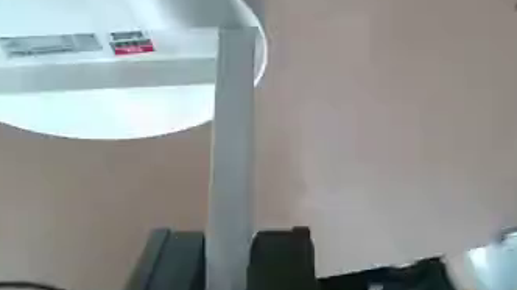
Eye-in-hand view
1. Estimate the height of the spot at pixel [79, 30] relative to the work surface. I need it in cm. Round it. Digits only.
4
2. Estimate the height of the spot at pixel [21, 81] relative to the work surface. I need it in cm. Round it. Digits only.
4
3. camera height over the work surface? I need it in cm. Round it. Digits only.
17
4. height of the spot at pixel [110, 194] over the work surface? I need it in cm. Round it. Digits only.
0
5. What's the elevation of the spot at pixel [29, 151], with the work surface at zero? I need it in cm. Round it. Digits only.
0
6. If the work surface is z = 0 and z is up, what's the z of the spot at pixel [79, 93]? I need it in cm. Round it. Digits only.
4
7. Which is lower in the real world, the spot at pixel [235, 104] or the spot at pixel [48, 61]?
spot at pixel [48, 61]
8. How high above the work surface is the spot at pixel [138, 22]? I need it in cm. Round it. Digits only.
4
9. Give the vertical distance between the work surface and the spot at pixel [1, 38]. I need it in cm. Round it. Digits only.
4
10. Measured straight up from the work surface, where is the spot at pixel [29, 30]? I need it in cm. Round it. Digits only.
4
